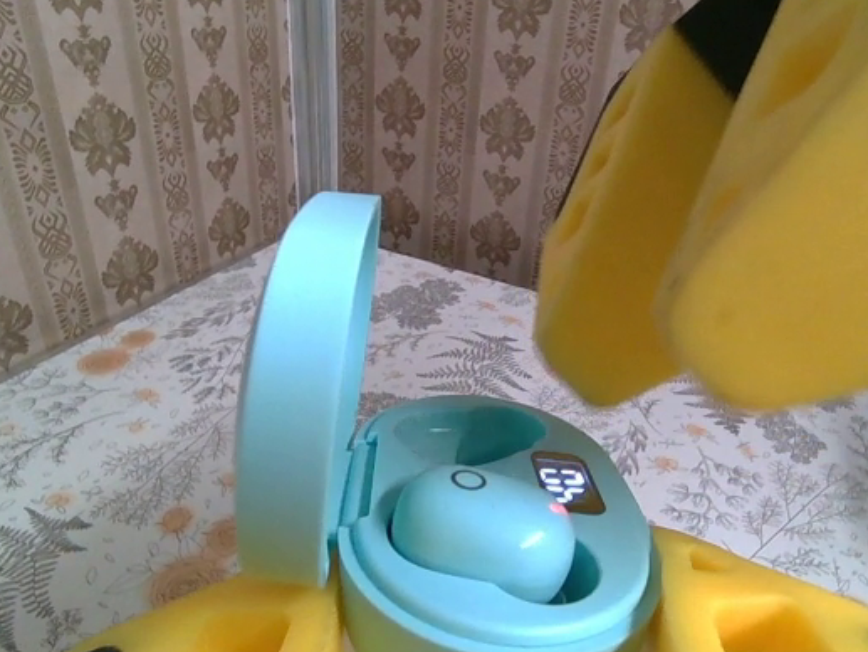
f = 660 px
Q1. How long would the earbud near x=465, y=521 be if I held it up to a ruler? (in cm) Digits only.
A1. 2.1

